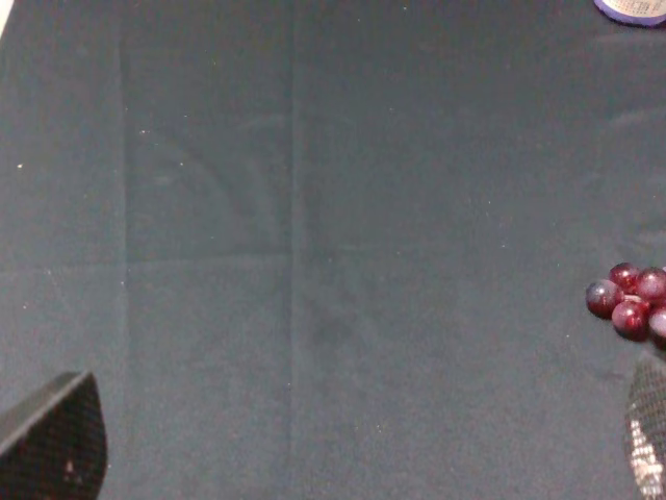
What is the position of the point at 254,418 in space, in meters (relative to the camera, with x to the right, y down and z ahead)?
(-0.043, 0.095, 0.353)

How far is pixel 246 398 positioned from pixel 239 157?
0.575 ft

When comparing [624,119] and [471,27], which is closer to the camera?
[624,119]

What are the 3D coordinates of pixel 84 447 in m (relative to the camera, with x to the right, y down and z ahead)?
(-0.040, 0.032, 0.102)

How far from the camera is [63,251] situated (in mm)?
412

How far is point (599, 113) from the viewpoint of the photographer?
0.463m

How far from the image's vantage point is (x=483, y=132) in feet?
1.498

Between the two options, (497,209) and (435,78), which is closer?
(497,209)

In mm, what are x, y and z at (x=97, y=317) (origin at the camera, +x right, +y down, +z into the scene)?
(-143, 43, 387)

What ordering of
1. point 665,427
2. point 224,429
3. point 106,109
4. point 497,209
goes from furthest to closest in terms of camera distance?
point 106,109 > point 497,209 > point 224,429 > point 665,427

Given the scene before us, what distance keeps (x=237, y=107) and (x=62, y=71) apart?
0.145 m

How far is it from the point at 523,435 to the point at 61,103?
0.395 meters

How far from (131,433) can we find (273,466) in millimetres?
80

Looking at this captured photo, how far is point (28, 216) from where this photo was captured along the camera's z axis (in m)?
0.427

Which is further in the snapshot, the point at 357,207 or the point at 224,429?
the point at 357,207

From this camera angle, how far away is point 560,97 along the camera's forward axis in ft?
1.549

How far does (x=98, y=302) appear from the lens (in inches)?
15.45

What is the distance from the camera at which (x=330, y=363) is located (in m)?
0.369

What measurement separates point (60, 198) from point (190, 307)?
12.9cm

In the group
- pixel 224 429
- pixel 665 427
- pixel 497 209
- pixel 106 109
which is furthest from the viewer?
pixel 106 109

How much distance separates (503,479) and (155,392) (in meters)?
0.196

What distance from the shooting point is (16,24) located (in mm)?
528

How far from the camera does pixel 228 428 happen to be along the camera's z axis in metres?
0.350
